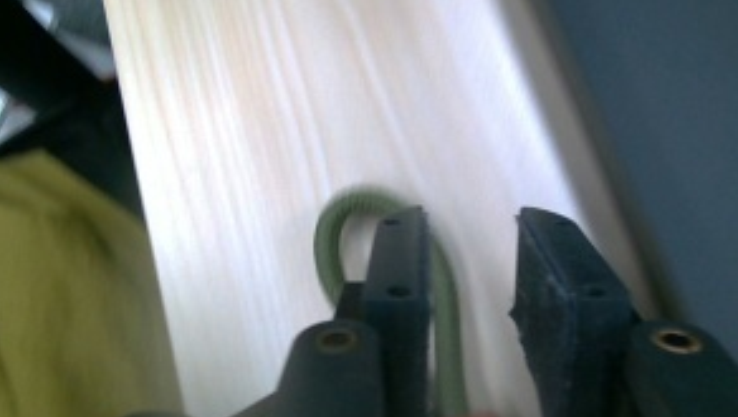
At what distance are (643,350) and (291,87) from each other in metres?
0.135

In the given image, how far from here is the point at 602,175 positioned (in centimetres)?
13.8

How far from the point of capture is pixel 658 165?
0.134 meters

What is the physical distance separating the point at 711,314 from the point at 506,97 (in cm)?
7.7

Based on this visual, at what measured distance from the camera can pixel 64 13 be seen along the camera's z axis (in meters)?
1.004

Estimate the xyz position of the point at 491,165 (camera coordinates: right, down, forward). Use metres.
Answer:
(0.034, -0.012, 0.148)

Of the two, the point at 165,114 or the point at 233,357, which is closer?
the point at 233,357

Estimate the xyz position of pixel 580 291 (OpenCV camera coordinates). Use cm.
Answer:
(2.8, 1.1, 7.1)

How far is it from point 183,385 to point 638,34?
16.0 centimetres

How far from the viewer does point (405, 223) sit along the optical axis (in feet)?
0.321

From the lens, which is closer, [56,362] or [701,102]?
[701,102]

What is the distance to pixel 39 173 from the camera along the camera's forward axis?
0.944 feet

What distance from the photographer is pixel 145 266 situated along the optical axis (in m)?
0.247

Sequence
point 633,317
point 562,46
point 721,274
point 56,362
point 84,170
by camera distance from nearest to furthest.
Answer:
point 633,317, point 721,274, point 562,46, point 56,362, point 84,170

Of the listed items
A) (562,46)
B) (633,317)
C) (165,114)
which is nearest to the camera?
(633,317)

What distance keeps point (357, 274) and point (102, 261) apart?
0.139 m

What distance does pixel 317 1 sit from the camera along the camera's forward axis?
0.583 feet

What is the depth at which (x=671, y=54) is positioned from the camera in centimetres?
14.0

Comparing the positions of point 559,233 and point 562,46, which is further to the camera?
point 562,46

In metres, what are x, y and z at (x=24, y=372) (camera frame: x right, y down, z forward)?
(-0.122, 0.059, 0.206)

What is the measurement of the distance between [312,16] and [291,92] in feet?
0.085

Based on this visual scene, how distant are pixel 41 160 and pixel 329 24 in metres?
0.197

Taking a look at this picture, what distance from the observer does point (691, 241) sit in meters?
0.128
